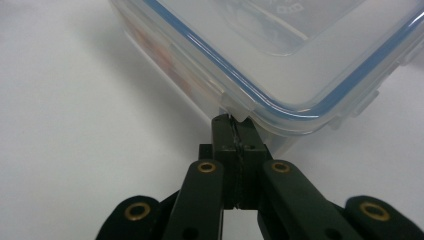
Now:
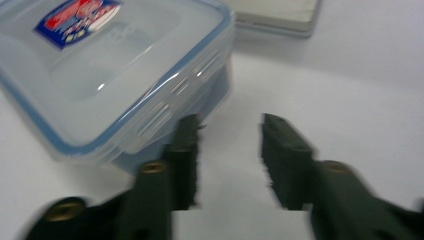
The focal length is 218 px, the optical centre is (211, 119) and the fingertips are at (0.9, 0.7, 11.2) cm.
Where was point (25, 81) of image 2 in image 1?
[191, 17]
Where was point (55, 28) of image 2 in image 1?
out of view
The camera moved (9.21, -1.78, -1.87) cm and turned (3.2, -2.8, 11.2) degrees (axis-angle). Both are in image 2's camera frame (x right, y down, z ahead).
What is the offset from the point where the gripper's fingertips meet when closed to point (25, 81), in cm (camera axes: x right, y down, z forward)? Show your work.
In image 1: (191, 17)
Lens distortion: small
Corrected for the turn = (191, 17) rotated by (-3.2, 2.8, -11.2) degrees = (184, 36)
Shift in x = 184 - 25 = 159 px
Pixels from centre = 184 - 211 = -27 px
Depth = (focal length * move right - pixels from centre * move ahead) / shift = (218 * 9.21 - (-27) * (-1.87)) / 159 = (2007.78 - 50.49) / 159 = 1957.29 / 159 = 12.3 cm
Right of the camera = (x - centre x) * depth / focal length = (25 - 211) * 12.3 / 218 = -10.5 cm
Down from the camera = (y - centre y) * depth / focal length = (81 - 119) * 12.3 / 218 = -2.1 cm
Offset = (right, down, depth) - fingertips = (-10.5, -2.1, 12.3) - (0.9, 0.7, 11.2) = (-11.4, -2.8, 1.1) cm
Between the fingers? no
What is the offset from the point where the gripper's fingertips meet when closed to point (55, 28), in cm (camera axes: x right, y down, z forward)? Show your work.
In image 1: out of view, so can't triangulate
Depth by eye ~ 14.2 cm
Right of the camera ~ -10.3 cm
Down from the camera ~ -6.0 cm
Offset = (right, down, depth) - fingertips = (-10.3, -6.0, 14.2) - (0.9, 0.7, 11.2) = (-11.2, -6.7, 3.0) cm
Between the fingers? no
